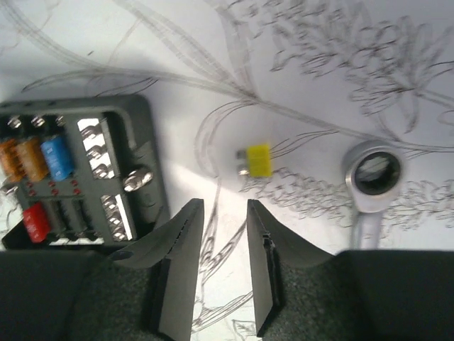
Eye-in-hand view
Teleop here, how wide is the yellow fuse at x=259, y=159 so I can set the jaws? (in millimetres) No need to be exact.
13 mm.
How much does the blue fuse at x=55, y=152 measure along its longest side?
1) 20 mm
2) 38 mm
1) 20 mm
Camera-to-blue fuse at x=55, y=152 range?
1) 250 mm
2) 128 mm
3) 488 mm
4) 66 mm
2) 128 mm
Can you tell me whether the fuse box at x=79, y=159 or the yellow fuse at x=259, y=159 is closer to the camera?
1) the yellow fuse
2) the fuse box
2) the fuse box
